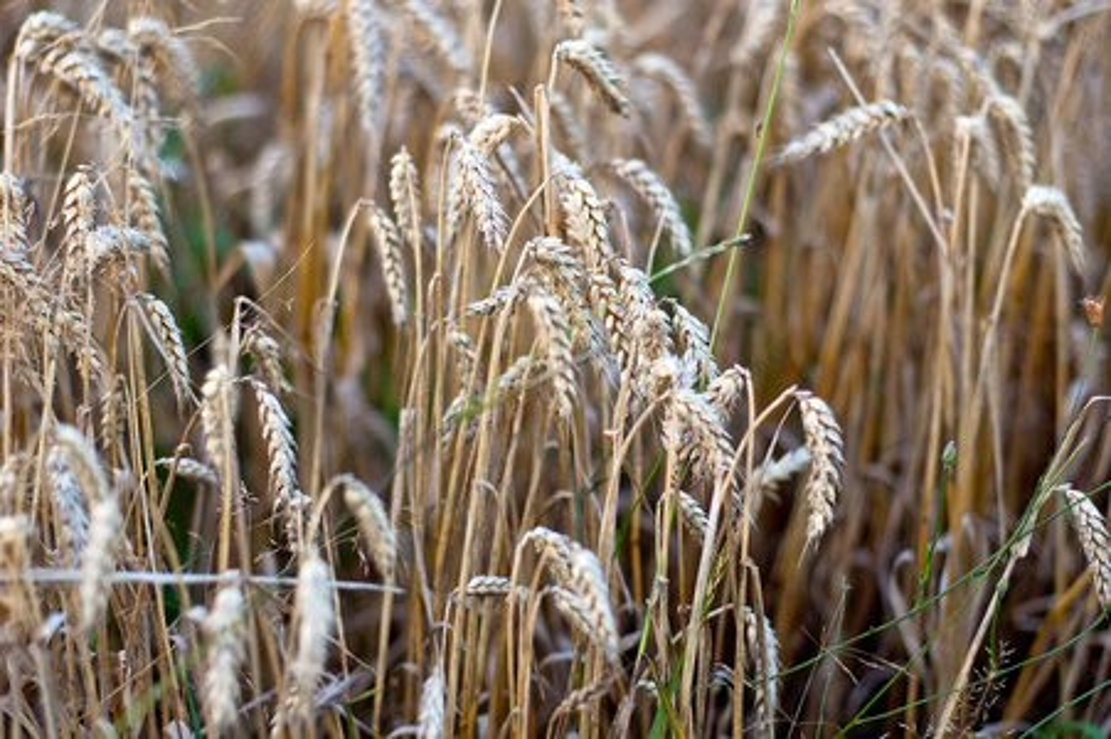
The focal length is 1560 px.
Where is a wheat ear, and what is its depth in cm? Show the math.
Pixel: (821, 464)
Opposite edges: (816, 543), (819, 397)
Span in the image = sqrt((819 - 816)**2 + (543 - 397)**2) = 146 px
Physical span ~ 7.8 cm
Distance = focal length * physical span / span in the image = 1560 * 7.8 / 146 = 83.3 cm
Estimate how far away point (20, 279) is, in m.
0.879
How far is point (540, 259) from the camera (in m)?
0.871
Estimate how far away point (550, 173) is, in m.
0.960
